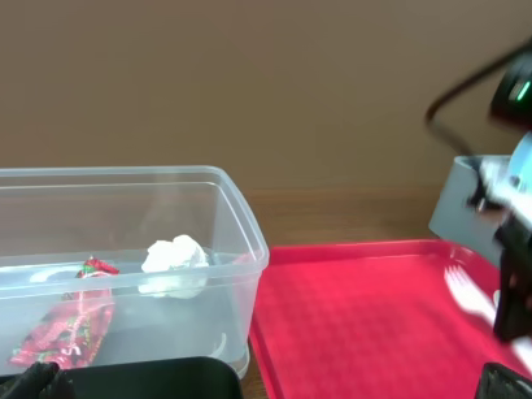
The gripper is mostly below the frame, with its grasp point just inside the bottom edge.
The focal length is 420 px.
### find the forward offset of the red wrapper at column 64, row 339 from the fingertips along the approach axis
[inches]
~5.1 inches

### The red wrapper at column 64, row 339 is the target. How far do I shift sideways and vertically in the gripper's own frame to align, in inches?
5.0 inches to the left; 3.8 inches down

